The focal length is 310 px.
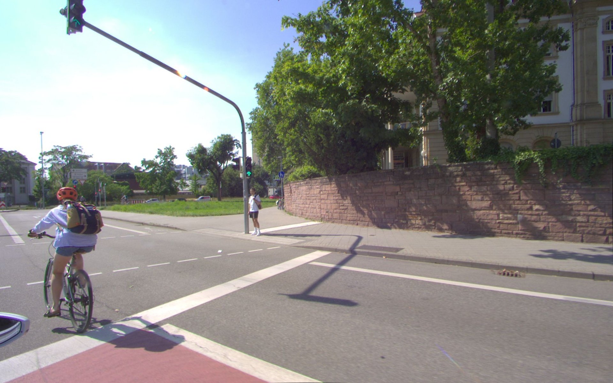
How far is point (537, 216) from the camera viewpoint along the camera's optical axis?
921cm

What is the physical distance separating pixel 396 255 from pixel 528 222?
15.1 ft

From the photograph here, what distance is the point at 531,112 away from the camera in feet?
30.3

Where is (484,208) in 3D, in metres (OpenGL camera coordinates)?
(5.75, -0.34, -10.13)

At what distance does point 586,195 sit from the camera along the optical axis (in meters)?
8.50

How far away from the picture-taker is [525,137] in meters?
25.5

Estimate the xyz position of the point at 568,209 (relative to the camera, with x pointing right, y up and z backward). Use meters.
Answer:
(7.28, -0.33, -8.71)

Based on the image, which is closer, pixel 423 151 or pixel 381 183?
pixel 381 183

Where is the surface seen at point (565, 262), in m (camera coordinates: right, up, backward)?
(5.59, -1.35, -6.76)

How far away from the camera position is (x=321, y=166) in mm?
15434

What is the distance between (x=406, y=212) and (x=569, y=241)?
16.2ft

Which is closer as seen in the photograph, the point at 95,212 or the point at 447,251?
the point at 95,212

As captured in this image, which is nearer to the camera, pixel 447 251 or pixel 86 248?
pixel 86 248

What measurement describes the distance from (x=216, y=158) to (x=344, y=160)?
40.3 metres

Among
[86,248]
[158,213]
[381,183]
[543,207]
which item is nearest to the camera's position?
[86,248]

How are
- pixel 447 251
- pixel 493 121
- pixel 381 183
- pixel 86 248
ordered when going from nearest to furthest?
pixel 86 248 < pixel 447 251 < pixel 493 121 < pixel 381 183

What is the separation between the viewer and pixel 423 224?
1172 cm

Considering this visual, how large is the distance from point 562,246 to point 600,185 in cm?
186

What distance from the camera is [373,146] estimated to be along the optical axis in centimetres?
1397

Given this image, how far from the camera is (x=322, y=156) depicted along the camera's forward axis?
14.1m

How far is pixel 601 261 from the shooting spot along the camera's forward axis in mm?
6731

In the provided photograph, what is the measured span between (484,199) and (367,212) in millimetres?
4877

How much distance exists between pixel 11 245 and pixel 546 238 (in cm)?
1687
